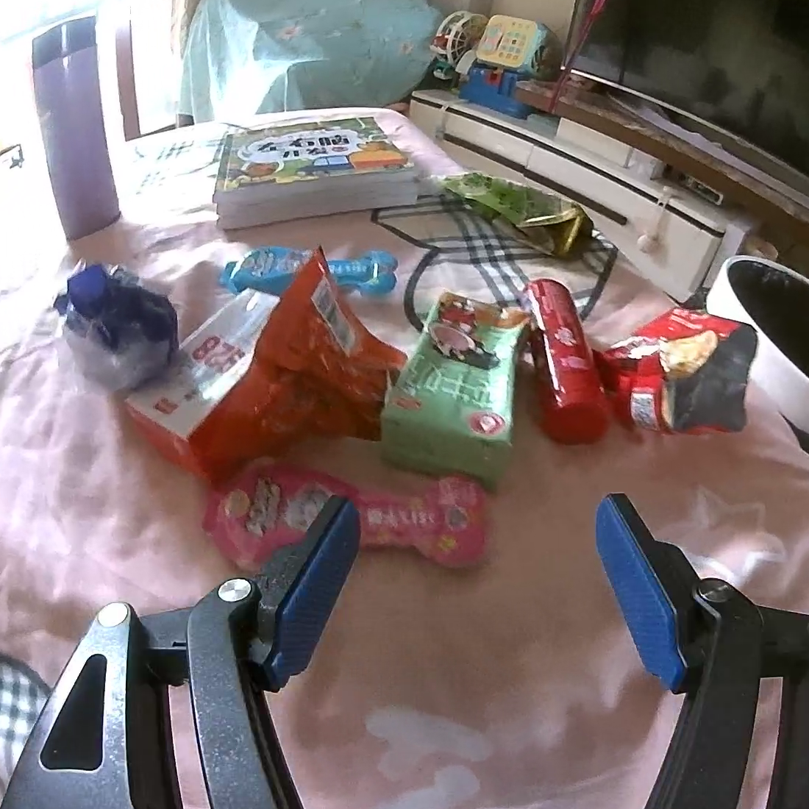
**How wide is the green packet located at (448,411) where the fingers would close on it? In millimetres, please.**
Something like 44 mm.

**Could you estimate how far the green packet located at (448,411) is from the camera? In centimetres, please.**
16.5 cm.

